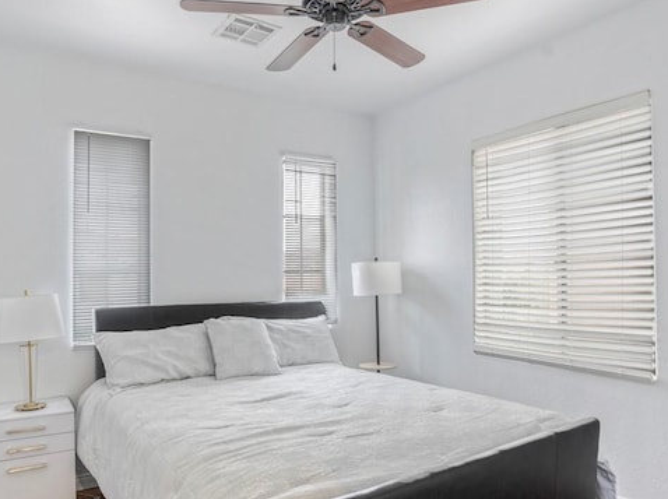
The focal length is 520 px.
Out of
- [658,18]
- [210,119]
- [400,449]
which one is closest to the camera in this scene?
[400,449]

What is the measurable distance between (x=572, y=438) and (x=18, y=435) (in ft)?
9.01

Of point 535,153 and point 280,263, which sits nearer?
point 535,153

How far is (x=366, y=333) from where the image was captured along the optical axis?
4649 millimetres

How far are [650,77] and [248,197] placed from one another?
2.74 metres

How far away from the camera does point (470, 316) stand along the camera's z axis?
3.80m

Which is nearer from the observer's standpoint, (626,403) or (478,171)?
(626,403)

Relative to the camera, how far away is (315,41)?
246 cm

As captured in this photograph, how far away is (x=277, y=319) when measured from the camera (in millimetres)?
3974

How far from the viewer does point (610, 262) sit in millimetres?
2938

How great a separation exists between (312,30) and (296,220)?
84.4 inches

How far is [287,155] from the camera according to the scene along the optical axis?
14.2ft

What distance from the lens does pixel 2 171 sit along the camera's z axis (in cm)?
320

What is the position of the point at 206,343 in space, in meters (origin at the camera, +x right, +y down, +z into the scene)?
(-0.84, 0.62, 3.40)

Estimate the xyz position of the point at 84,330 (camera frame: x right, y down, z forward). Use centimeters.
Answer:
(-163, 53, 339)

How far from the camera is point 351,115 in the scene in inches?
185

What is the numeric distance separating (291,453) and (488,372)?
2244 millimetres

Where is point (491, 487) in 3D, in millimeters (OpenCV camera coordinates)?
(528, 797, 1696)

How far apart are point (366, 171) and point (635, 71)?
2.34m

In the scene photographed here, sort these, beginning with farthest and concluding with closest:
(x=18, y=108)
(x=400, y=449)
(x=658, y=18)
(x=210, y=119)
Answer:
(x=210, y=119)
(x=18, y=108)
(x=658, y=18)
(x=400, y=449)

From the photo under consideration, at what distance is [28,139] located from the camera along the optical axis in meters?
3.30

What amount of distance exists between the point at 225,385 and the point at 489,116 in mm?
2546

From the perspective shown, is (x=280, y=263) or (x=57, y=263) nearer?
(x=57, y=263)
